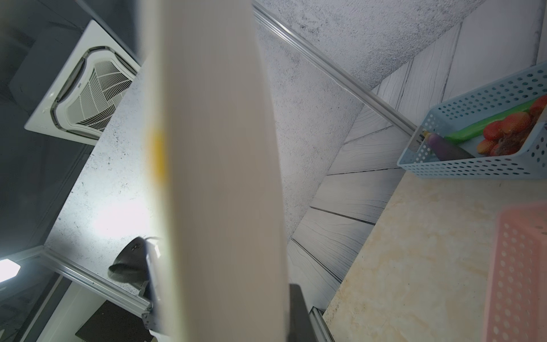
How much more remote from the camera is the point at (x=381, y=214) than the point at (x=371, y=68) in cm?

9.4 centimeters more distance.

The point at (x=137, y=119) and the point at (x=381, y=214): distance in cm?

My estimate is 85.0 centimeters.

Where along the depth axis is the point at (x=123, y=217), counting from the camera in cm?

That's 58.9 centimeters.

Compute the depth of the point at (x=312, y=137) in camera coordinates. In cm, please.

Maybe 67.2 centimeters.

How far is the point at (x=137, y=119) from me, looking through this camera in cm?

Roughly 57.6 centimeters from the viewpoint.

